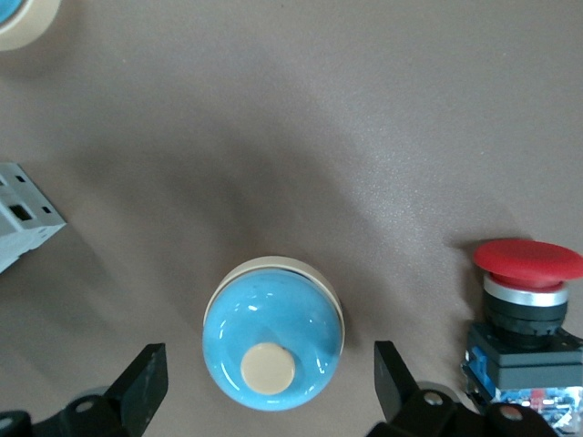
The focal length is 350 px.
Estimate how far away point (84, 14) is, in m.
0.150
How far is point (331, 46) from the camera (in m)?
0.148
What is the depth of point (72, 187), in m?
0.161
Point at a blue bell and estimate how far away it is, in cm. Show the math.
Pixel: (271, 332)
Edge pixels: (273, 256), (273, 411)
Span in pixels = 411 - 256 = 155 px
Actual span ≈ 6.3 cm
Distance = focal length * actual span / span in pixels = 350 * 6.3 / 155 = 14.2 cm
